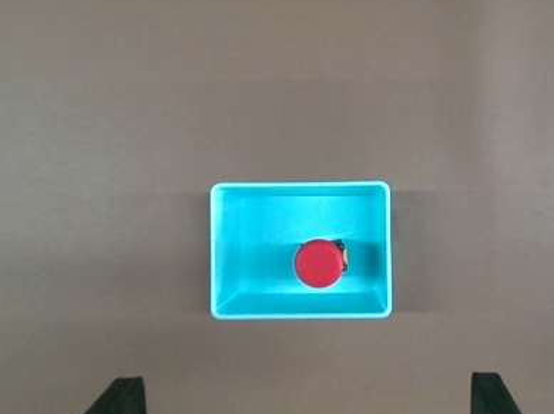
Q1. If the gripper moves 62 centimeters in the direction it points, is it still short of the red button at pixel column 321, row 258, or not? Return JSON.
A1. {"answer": false}

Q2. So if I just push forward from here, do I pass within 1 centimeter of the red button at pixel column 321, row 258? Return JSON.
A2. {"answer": false}

